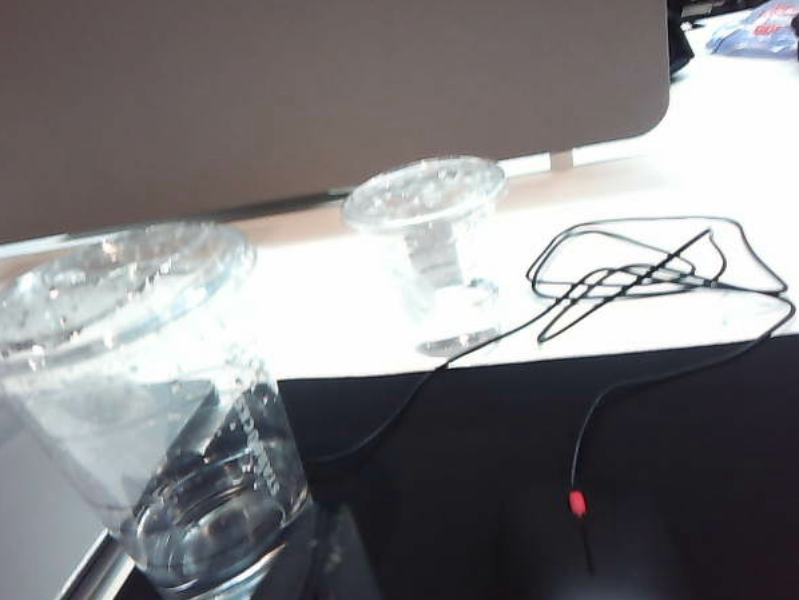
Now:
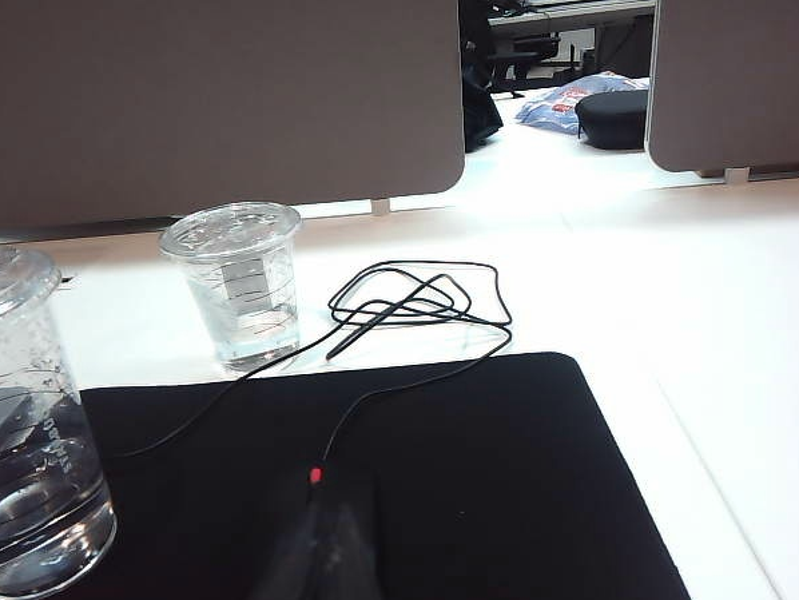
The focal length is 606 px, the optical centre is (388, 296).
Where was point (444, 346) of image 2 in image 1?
[694, 323]
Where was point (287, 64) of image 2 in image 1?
[453, 5]
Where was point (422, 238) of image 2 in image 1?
[623, 193]
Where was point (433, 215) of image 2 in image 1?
[626, 167]
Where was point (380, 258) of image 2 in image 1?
[572, 220]
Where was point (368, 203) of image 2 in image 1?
[545, 158]
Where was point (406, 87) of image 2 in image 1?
[597, 11]
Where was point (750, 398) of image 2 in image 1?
out of view
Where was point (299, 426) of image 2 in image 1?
[525, 429]
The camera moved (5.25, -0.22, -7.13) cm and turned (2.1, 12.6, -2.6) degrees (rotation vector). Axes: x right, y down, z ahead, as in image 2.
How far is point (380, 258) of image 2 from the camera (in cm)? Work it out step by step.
In image 1: (572, 220)
Lens distortion: small
Without the rotation = (572, 220) rotated by (-2.1, -12.6, 2.6) degrees = (436, 250)
Disparity in x = 436 − 380 = 56 px
Pixels from centre = 436 − 388 = 48 px
Depth = (focal length × move right − pixels from centre × move ahead) / disparity = (606 × 5.25 − 48 × (-7.13)) / 56 = (3181.5 − (-342.24)) / 56 = 3523.74 / 56 = 62.9 cm
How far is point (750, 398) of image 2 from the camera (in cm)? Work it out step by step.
In image 1: out of view, so can't triangulate
Depth ≈ 36.7 cm
